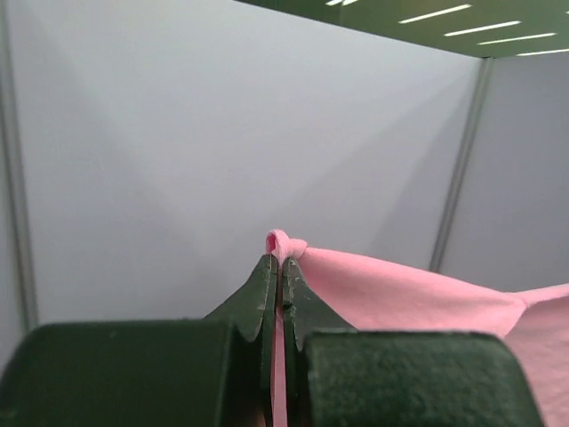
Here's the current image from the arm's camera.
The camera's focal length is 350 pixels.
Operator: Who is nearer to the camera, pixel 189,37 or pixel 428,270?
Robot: Pixel 189,37.
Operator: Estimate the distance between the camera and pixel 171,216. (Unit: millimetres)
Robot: 822 millimeters.
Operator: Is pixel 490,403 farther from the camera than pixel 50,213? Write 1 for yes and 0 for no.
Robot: 0
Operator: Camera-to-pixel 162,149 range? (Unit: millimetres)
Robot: 757 millimeters.
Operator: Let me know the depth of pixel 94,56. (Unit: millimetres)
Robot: 646 millimeters.
